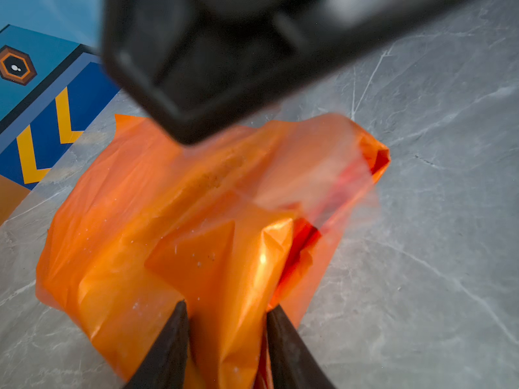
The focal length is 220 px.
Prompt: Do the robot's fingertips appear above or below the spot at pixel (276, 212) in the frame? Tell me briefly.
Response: The robot's fingertips appear below the spot at pixel (276, 212) in the frame.

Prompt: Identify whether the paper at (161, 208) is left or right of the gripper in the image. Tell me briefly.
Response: For the paper at (161, 208), it's left.

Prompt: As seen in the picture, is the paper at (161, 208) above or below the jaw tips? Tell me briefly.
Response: In the picture, the paper at (161, 208) is above the jaw tips.

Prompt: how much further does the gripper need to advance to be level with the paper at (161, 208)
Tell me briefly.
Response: 4.3 centimetres more.

